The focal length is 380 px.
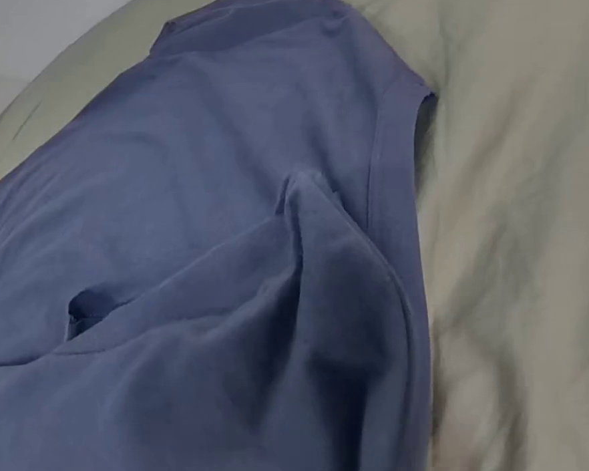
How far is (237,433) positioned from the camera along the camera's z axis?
135 millimetres

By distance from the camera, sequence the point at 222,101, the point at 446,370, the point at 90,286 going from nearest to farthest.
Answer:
the point at 446,370 → the point at 90,286 → the point at 222,101

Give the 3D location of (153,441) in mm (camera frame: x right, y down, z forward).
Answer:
(-65, 82, 142)

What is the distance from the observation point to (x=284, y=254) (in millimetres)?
175

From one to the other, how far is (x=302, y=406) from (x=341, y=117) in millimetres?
147

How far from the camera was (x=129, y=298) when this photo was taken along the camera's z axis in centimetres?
19.8

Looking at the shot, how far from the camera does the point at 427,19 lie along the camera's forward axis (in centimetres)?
25.6

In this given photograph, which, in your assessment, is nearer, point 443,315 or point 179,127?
point 443,315

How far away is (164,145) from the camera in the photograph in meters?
0.251

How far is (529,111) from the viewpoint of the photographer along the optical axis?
0.171m

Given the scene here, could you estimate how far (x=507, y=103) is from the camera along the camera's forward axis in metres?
0.179

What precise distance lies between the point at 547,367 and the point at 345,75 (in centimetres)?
19.4

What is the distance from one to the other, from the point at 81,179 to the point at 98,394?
0.175 m

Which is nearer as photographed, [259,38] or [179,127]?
[179,127]

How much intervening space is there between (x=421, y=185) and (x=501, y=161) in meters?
0.040

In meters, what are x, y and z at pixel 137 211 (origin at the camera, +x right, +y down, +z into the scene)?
(-0.098, -0.019, 0.230)

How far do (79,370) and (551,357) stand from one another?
0.730 feet

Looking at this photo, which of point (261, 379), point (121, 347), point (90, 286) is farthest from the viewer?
point (90, 286)

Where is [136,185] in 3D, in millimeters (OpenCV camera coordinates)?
(-104, -37, 242)

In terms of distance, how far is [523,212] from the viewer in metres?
0.140

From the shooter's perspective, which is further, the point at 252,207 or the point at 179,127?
the point at 179,127

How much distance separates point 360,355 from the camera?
127 mm

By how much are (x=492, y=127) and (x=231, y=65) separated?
7.42 inches
